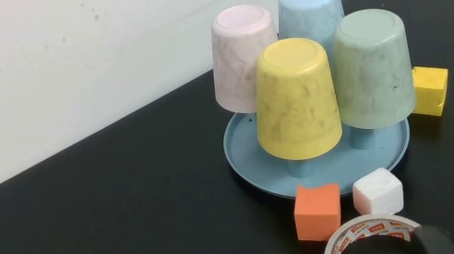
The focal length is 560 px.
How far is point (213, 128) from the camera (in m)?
0.637
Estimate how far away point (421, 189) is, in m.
0.519
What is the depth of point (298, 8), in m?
0.535
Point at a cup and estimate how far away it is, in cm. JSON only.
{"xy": [244, 30], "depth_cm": 51.3}
